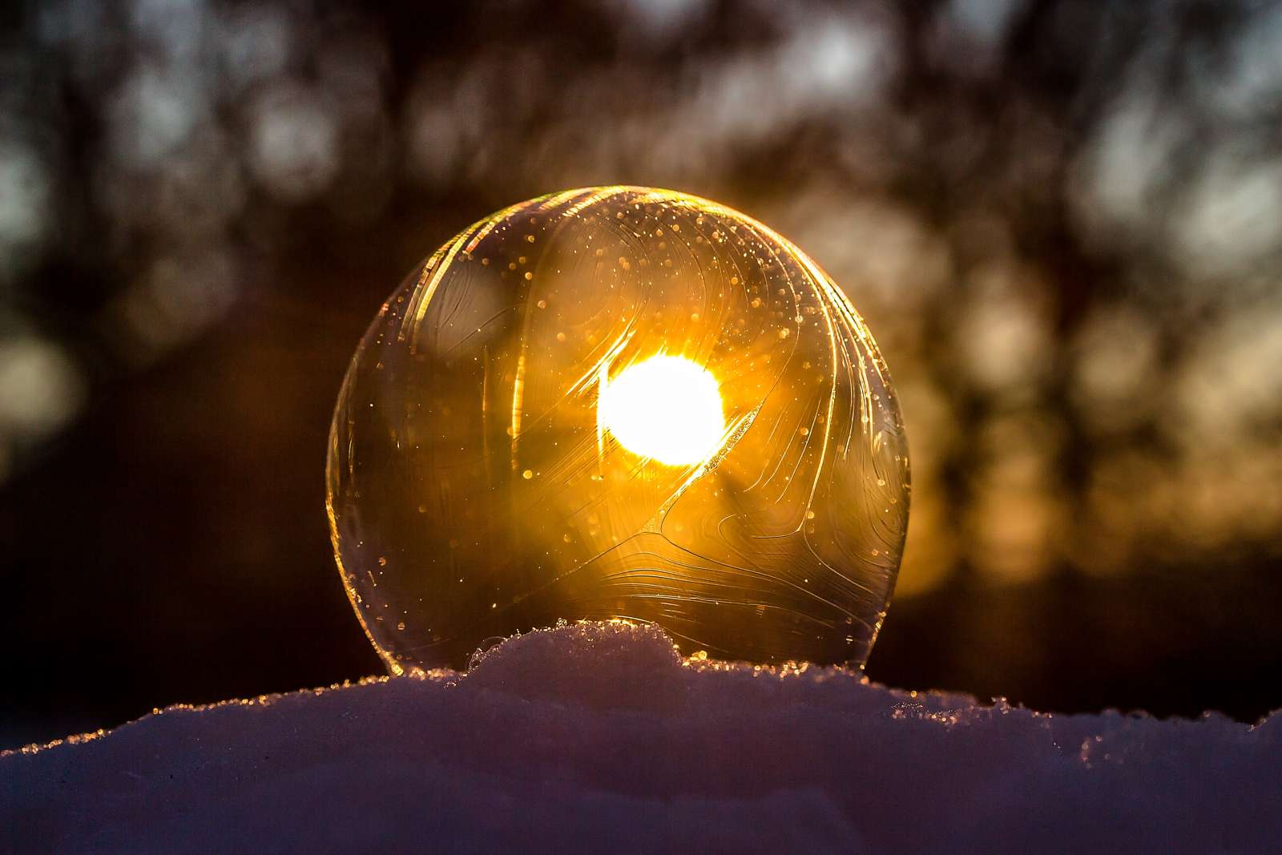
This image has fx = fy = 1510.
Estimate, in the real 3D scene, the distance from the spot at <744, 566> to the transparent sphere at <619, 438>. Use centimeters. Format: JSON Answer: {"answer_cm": 2.2}
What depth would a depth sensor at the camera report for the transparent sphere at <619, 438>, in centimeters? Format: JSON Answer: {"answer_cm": 18.0}
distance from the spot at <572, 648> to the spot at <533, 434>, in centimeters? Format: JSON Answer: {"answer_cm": 2.8}
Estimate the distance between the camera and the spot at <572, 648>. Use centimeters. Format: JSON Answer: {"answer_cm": 16.5}
